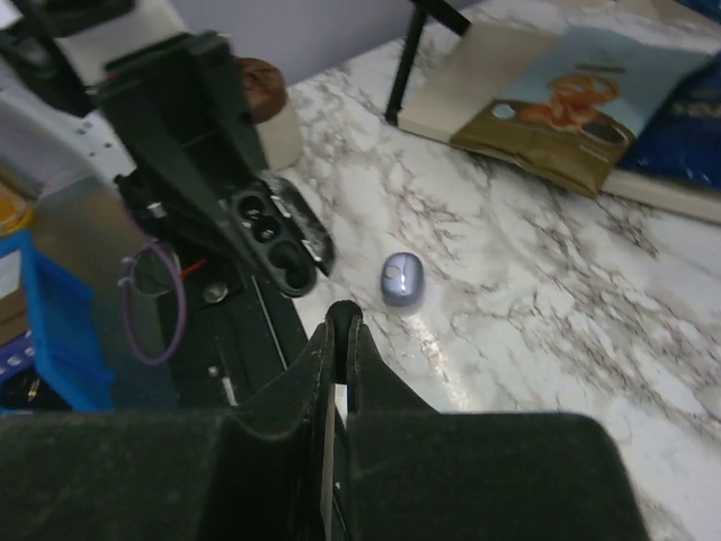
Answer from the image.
How much distance separates the camera from pixel [572, 188]? -> 48.1 centimeters.
What's the straight distance from pixel [198, 342] over to pixel [123, 277]? -> 16.7 centimeters.
Distance of pixel [533, 273] from the lens? -> 48.8 centimeters.
